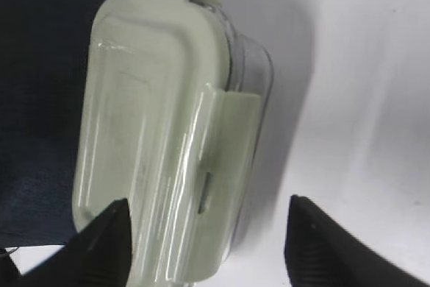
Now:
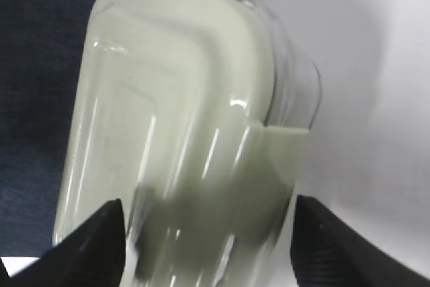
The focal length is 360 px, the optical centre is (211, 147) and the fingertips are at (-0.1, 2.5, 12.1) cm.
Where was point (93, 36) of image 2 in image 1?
[97, 39]
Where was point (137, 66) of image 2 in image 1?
[133, 59]
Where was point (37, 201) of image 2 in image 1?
[52, 188]
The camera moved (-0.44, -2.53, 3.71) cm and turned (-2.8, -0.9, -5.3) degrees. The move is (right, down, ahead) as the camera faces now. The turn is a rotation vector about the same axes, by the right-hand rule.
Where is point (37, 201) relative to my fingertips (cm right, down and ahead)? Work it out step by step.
Same point in image 1: (52, 188)
Lens distortion: small
With the camera's turn undone = (52, 188) rotated by (2.8, 0.9, 5.3) degrees = (57, 156)
Disparity in y = 156 - 201 = -45 px
Pixels from centre = 156 - 147 = 9 px
Depth = (focal length × move down - pixels from centre × move ahead) / disparity = (360 × (-2.53) - 9 × 3.71) / (-45) = (-910.8 - 33.39) / (-45) = -944.19 / (-45) = 21.0 cm
Right of the camera ≈ -10.0 cm
Down from the camera ≈ 3.1 cm
From the fingertips = (right, down, depth) - fingertips = (-10.0, 3.1, 21.0) - (-0.1, 2.5, 12.1) = (-9.9, 0.6, 8.9) cm
Between the fingers? no
